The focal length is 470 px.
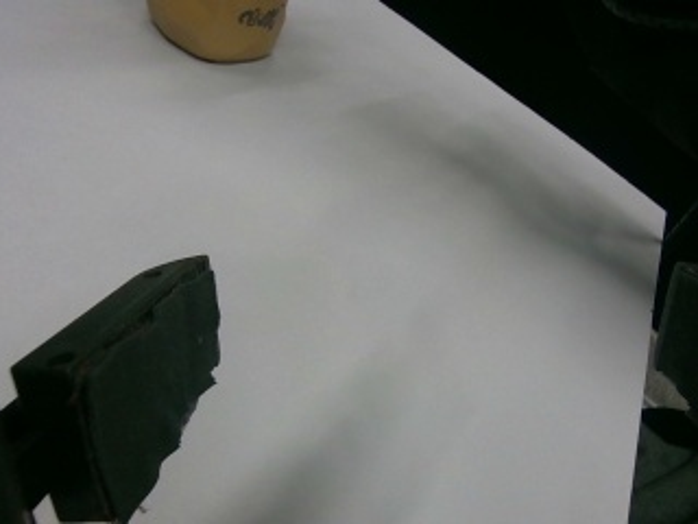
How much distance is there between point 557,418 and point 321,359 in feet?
0.383

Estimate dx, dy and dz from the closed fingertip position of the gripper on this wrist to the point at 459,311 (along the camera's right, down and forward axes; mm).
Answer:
(36, 19, 128)

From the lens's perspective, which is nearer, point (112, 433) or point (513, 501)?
point (112, 433)

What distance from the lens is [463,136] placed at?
38.4 centimetres

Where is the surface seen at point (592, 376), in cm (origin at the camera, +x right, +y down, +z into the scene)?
(13.1, 6.2, 24.3)

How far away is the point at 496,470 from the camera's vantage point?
182 mm

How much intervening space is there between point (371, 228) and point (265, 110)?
104 mm

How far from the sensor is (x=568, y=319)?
0.883 feet

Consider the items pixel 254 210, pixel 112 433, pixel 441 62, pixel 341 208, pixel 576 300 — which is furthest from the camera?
pixel 441 62

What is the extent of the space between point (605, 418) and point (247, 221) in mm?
200

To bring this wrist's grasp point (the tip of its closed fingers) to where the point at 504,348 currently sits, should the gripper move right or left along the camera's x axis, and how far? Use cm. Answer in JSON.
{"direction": "right", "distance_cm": 5.8}

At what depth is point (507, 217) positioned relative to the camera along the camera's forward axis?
324mm

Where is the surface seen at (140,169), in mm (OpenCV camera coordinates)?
(-93, -42, 220)

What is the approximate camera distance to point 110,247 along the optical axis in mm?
187

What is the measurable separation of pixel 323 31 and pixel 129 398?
1.361ft

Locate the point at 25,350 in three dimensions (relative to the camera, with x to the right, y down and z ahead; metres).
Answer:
(-0.097, 0.027, 0.151)

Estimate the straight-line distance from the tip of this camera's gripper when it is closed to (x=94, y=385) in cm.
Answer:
7.3

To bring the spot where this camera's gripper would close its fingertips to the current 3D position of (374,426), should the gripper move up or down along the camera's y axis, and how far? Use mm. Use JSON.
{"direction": "down", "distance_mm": 55}

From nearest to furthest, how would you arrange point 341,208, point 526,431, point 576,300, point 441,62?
point 526,431 < point 341,208 < point 576,300 < point 441,62

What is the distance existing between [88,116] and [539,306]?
254 mm

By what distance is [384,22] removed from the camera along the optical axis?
502 mm

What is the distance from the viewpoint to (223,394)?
0.164 m

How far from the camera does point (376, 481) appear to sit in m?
0.162

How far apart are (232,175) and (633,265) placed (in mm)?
306

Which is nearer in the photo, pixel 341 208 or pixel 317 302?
pixel 317 302

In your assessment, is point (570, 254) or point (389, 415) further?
point (570, 254)

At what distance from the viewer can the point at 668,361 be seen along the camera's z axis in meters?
0.082
